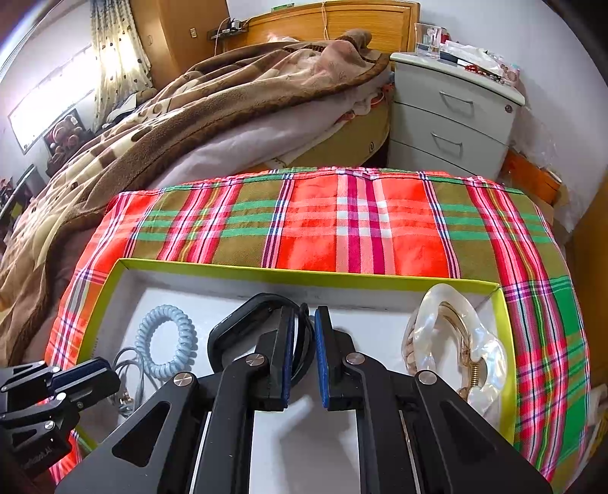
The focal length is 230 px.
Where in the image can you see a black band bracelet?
(243, 323)

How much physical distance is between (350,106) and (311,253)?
1.695 feet

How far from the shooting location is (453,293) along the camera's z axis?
0.326 feet

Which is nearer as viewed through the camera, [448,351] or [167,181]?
[448,351]

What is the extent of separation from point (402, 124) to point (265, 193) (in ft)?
2.099

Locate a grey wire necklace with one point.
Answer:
(125, 362)

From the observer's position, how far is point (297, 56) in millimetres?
639

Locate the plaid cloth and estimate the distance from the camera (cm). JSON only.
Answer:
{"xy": [361, 220], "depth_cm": 17.5}

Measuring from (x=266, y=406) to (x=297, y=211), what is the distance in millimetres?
152

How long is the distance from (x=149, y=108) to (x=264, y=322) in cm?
102.5

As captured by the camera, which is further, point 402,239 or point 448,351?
point 402,239

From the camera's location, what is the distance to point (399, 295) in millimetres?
121

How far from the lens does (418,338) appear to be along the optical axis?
90 millimetres

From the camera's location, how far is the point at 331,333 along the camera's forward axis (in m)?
0.094

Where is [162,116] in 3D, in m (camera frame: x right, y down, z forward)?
(-0.485, -0.484, 0.601)

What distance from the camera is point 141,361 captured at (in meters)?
0.124

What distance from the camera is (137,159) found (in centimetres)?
32.7

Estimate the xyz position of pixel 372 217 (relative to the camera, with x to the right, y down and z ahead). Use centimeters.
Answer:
(5.5, -3.0, 17.7)

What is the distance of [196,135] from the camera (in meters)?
0.353

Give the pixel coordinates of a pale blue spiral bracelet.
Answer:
(167, 338)

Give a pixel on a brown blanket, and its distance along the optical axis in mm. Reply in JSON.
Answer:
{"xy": [190, 114], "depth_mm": 363}

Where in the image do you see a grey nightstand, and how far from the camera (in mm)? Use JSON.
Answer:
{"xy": [452, 114], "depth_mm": 470}

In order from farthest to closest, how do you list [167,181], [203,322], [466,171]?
[466,171] > [167,181] > [203,322]
